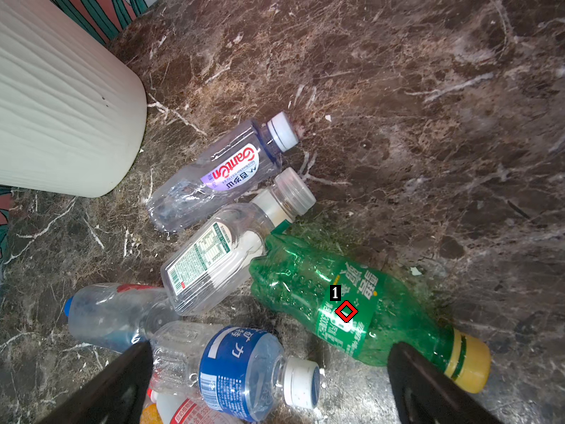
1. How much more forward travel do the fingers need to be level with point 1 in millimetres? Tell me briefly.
Close to 51 millimetres.
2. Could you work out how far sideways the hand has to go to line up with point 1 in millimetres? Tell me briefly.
Approximately 52 millimetres right.
